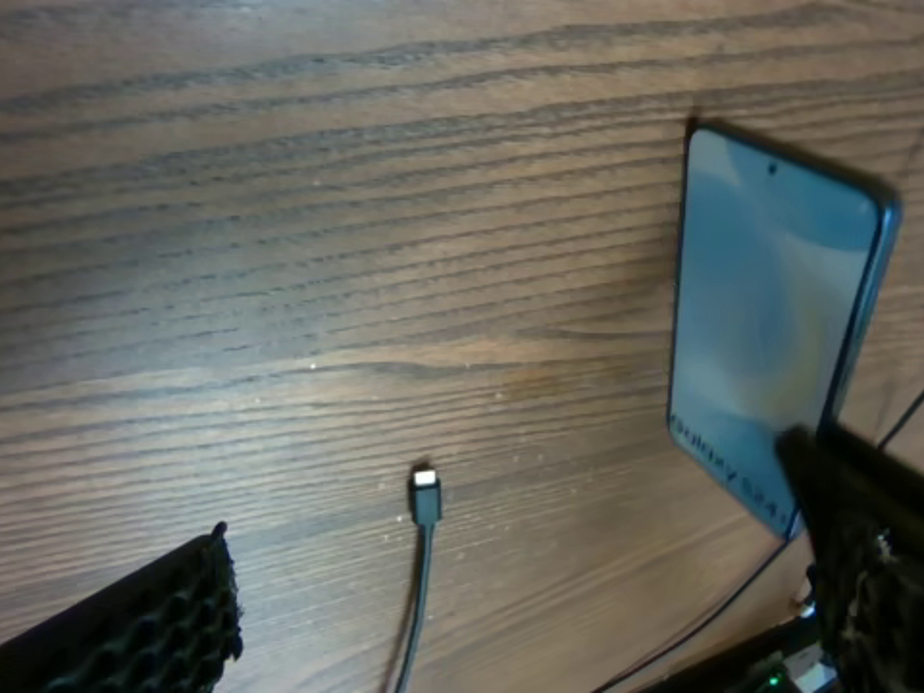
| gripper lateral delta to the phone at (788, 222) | Right by 9 cm. |
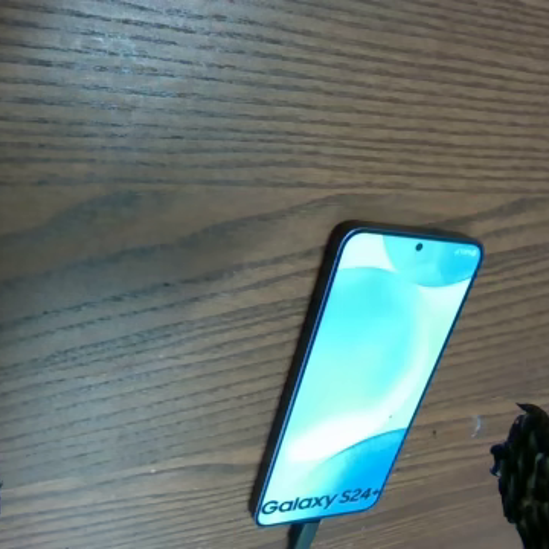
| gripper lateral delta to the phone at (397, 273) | Right by 7 cm. |
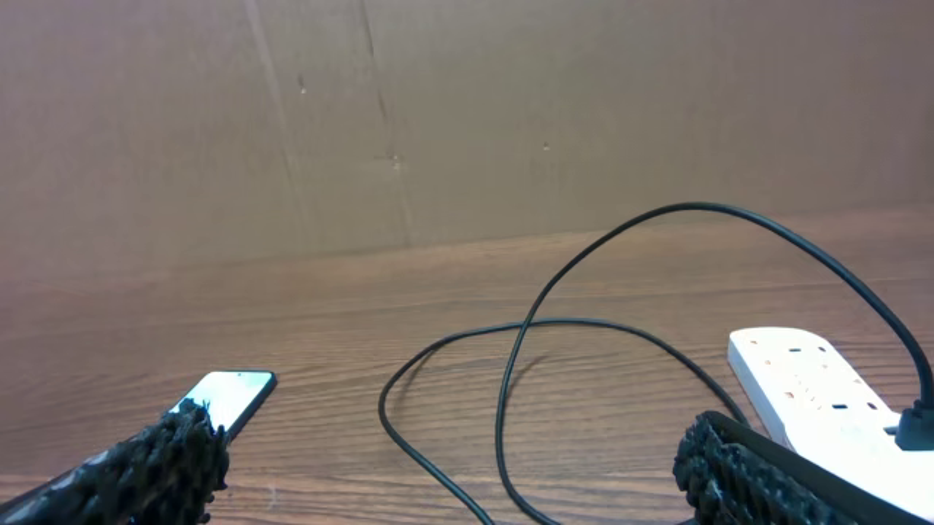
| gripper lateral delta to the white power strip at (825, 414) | Right by 21 cm. |
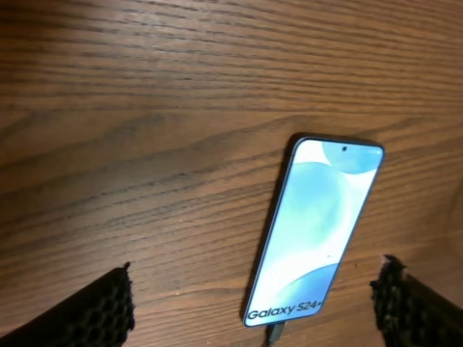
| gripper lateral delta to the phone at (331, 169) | Right by 6 cm. |
